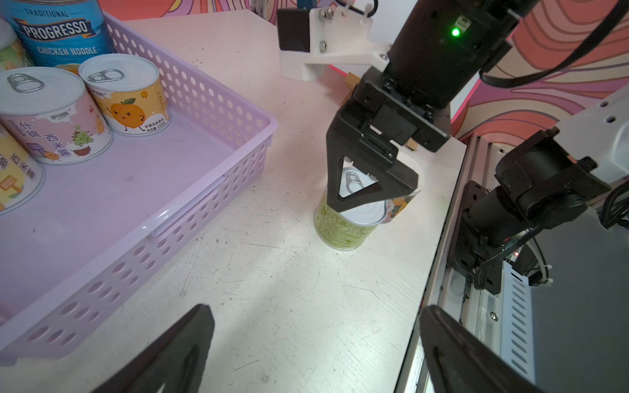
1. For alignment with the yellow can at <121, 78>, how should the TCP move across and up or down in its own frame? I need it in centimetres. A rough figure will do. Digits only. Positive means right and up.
(-22, 8)
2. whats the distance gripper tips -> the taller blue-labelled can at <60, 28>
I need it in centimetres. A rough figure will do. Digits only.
37
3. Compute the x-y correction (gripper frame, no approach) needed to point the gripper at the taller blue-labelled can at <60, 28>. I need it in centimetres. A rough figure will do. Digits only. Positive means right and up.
(-27, 13)
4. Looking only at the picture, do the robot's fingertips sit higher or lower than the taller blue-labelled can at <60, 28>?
lower
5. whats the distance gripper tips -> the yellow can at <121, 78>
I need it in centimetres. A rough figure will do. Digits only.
33
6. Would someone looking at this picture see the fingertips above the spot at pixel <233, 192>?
no
